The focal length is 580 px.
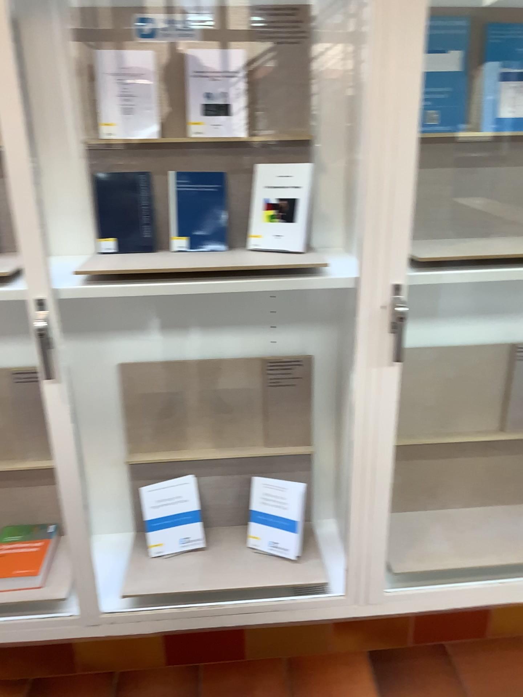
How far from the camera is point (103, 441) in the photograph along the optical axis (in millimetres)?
1856

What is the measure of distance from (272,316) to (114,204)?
0.56 meters

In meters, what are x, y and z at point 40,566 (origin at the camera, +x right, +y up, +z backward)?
(-0.66, -0.67, -1.73)

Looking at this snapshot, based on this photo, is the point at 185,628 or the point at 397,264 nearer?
the point at 397,264

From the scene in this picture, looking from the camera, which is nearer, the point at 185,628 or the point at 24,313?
the point at 24,313

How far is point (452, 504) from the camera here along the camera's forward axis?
2.02 meters

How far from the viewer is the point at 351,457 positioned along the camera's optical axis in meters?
1.55

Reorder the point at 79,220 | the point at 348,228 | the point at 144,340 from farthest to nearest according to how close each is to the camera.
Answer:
the point at 144,340, the point at 79,220, the point at 348,228

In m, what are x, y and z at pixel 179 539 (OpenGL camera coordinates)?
(-0.26, -0.64, -1.87)

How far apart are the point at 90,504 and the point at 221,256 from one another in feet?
3.26

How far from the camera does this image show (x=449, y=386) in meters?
1.91

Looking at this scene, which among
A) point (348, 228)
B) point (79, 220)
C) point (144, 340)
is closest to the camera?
point (348, 228)

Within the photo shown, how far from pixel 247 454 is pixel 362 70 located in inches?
46.4

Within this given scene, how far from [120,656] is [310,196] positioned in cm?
143

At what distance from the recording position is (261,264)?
1.39 metres

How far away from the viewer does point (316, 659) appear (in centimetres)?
170

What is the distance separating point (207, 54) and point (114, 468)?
128cm

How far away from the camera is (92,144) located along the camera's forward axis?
1.53 metres

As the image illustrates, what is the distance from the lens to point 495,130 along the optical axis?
1602 mm

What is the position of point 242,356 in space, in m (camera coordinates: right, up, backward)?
(-0.06, -0.05, -1.80)

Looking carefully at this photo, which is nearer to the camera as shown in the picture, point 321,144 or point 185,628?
point 321,144

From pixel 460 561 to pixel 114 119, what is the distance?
1.64 m

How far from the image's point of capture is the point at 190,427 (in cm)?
185
